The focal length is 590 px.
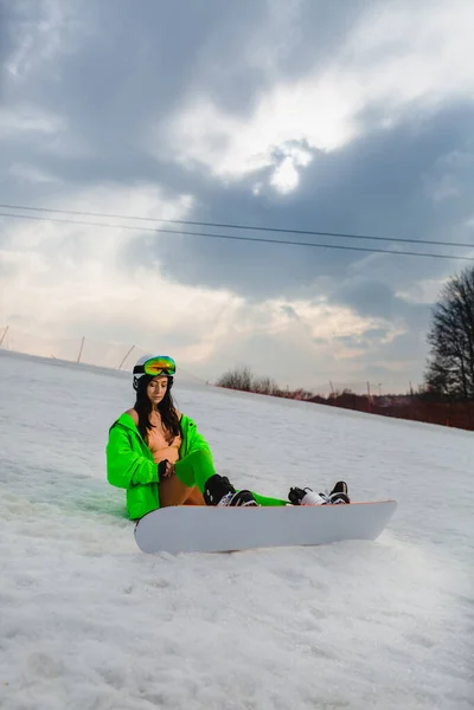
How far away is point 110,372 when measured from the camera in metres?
17.6

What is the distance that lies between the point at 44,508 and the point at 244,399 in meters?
10.9

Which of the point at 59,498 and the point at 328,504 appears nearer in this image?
the point at 328,504

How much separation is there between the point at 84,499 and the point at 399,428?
35.6 feet

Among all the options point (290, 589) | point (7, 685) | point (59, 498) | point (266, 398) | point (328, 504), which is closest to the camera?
point (7, 685)

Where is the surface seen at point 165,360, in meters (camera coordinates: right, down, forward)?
(-0.52, 0.04, 4.22)

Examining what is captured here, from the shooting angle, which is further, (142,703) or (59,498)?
(59,498)

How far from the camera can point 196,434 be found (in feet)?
14.6

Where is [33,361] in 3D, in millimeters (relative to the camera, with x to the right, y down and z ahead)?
(-5960, 191, 17172)

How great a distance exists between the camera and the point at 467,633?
10.4 ft

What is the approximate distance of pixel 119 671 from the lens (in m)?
2.24

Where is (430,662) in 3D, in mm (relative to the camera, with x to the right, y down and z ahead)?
(905, 1436, 2734)

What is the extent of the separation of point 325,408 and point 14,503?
41.7 ft

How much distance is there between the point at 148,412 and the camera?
13.9 feet

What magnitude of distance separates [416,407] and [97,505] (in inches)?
736

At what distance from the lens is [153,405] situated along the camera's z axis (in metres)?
4.27

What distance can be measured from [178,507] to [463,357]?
26337mm

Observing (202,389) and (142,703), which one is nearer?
(142,703)

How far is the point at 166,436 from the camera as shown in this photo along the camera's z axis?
4348mm

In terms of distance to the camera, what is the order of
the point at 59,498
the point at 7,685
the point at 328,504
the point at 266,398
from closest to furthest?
the point at 7,685 < the point at 328,504 < the point at 59,498 < the point at 266,398

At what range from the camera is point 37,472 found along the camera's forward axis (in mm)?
5672

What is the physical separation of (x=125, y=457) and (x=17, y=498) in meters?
1.37

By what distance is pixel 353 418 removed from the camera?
595 inches
